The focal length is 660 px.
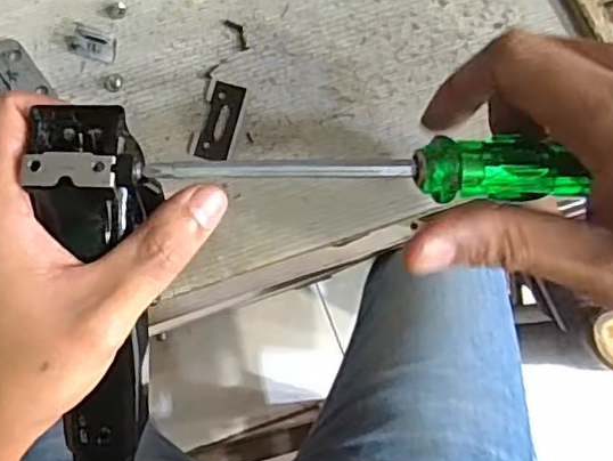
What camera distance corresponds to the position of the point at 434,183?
238 millimetres

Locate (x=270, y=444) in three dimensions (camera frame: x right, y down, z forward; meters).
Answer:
(-0.061, 0.294, 0.993)

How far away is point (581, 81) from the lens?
0.21m

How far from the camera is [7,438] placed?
0.23 metres

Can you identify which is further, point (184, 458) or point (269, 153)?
point (184, 458)

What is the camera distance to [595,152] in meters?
0.21

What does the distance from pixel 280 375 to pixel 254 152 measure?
902mm

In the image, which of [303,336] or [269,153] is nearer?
[269,153]

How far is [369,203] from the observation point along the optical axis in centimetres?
32.3

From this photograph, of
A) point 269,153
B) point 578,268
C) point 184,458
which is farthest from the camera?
point 184,458

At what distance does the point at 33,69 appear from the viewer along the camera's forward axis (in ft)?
1.00

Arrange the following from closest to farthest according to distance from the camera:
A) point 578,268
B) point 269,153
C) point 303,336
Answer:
point 578,268
point 269,153
point 303,336

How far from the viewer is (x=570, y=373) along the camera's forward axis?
84.4cm

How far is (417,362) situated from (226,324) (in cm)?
56.0

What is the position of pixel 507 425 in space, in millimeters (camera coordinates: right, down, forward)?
(164, 162, 650)

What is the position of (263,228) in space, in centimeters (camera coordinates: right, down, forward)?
(-2.2, -0.2, 31.5)

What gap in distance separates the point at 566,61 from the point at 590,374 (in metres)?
0.68

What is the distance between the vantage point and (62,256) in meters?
0.24

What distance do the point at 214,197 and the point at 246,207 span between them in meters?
0.06

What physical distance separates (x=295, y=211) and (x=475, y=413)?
15.23 inches

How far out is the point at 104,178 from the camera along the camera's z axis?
0.23 meters

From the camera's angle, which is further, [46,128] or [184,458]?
[184,458]
